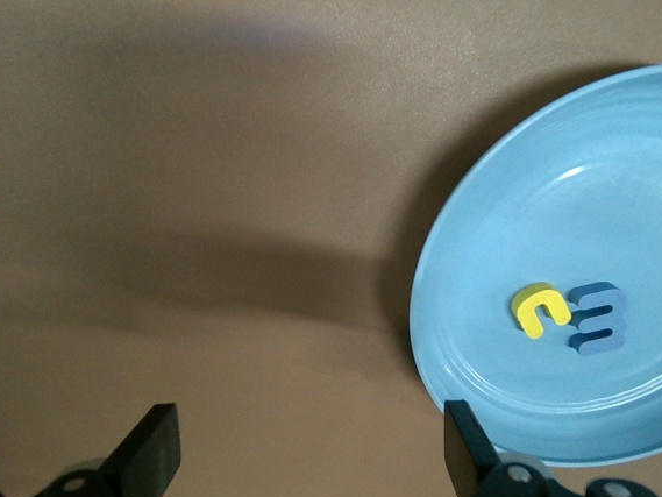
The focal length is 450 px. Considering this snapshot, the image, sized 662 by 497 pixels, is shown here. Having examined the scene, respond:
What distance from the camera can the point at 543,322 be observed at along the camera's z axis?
0.22m

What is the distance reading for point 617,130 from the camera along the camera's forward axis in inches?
7.19

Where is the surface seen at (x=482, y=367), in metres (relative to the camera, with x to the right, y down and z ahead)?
(0.077, 0.060, 0.227)

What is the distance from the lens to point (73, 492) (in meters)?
0.10

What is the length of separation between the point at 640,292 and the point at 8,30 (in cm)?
29.4

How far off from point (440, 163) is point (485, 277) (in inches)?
2.29

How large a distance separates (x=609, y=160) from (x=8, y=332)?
28.5 cm

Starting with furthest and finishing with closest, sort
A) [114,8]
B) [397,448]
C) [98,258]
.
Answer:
[397,448]
[98,258]
[114,8]

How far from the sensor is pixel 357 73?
6.99 inches

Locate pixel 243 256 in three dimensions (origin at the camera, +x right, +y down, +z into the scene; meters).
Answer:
(-0.039, 0.004, 0.206)

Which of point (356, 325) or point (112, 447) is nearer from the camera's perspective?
point (356, 325)

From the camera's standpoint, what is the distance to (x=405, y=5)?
0.17m

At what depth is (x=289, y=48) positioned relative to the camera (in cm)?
17.3

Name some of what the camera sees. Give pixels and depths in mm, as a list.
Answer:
- sky blue plate (456, 289): 207 mm
- blue letter (596, 319): 213 mm

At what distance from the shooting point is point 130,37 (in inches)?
6.70

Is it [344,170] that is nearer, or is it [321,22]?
[321,22]

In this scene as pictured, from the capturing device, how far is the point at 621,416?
236 mm

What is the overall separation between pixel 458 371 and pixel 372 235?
82 mm
